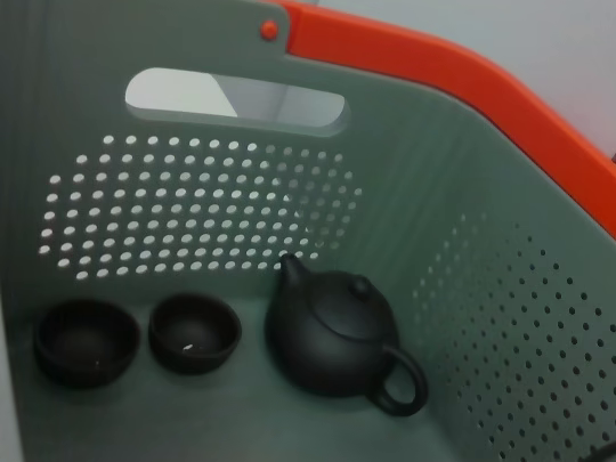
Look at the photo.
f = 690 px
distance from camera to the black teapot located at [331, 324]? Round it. Roughly 38 centimetres.
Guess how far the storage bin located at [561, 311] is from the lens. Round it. It's roughly 35 centimetres from the lens.
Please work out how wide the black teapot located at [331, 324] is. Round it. I'd estimate 8 centimetres.
